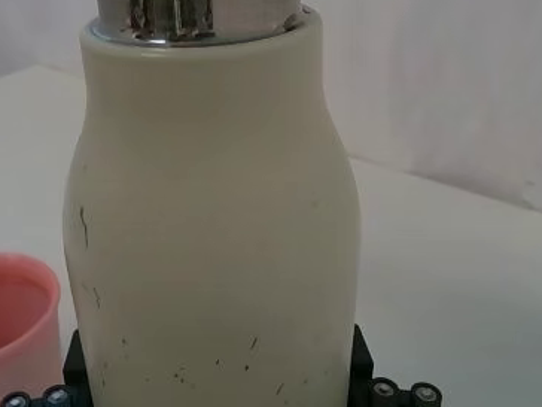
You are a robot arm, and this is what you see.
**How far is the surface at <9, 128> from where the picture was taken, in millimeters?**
Estimated at 573 millimeters.

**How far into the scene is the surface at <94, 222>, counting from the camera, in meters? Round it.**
I'd estimate 0.11 meters.

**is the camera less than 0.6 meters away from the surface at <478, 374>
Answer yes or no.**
Yes.

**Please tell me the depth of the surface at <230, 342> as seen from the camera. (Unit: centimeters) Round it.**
It's roughly 12 centimeters from the lens.

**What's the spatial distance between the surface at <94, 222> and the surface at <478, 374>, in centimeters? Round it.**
Roughly 28 centimeters.

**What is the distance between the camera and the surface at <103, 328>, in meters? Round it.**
Around 0.12 meters.

